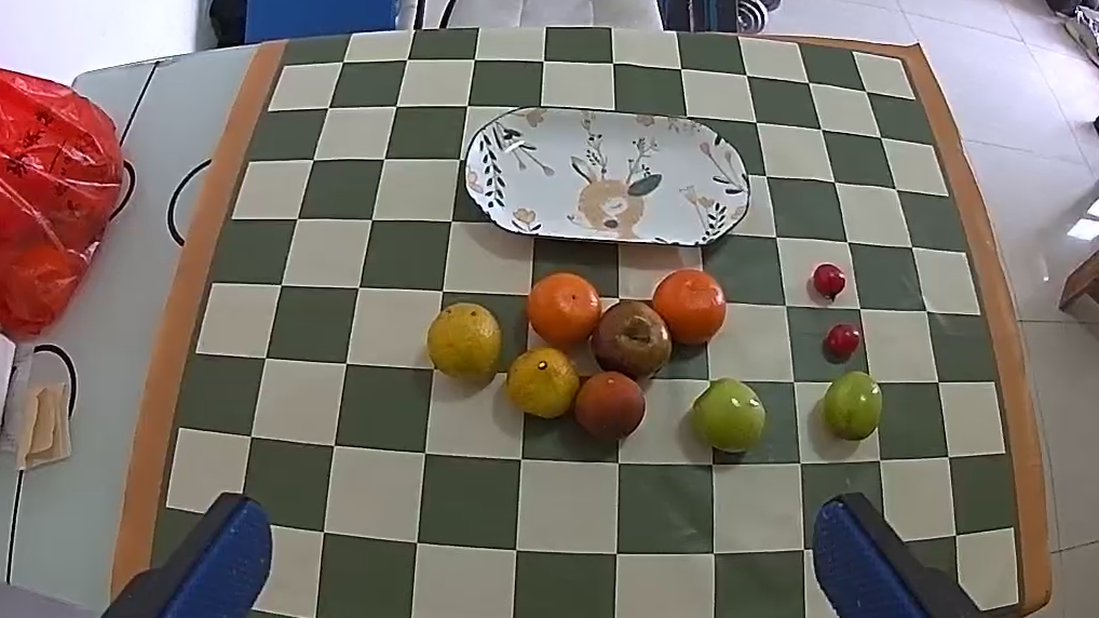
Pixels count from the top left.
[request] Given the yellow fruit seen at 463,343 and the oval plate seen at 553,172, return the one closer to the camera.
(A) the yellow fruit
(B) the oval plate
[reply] (A)
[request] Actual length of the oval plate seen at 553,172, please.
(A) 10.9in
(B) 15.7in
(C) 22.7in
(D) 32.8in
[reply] (A)
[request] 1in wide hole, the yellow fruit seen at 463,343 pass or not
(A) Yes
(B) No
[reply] (B)
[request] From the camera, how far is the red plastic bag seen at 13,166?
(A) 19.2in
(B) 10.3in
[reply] (A)
